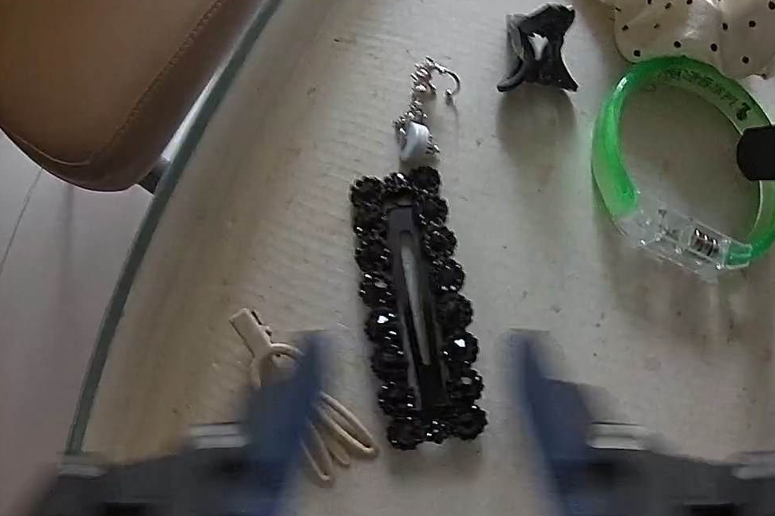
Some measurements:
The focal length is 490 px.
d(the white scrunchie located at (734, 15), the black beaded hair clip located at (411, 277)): 134 millimetres
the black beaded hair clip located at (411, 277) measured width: 28 millimetres
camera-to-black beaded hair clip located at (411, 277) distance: 136 millimetres
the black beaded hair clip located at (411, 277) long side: 80 millimetres
